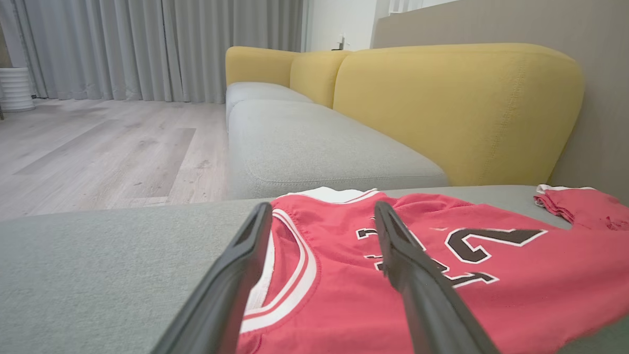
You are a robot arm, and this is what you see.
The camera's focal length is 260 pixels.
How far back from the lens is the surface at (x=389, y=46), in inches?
62.5 in.

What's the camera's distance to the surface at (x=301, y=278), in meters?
0.214 m.

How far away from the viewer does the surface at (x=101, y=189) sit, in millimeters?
1109 mm.

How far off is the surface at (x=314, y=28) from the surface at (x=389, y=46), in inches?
64.3 in.

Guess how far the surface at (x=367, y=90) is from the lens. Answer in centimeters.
122.0 cm.

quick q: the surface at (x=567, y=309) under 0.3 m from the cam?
Yep.

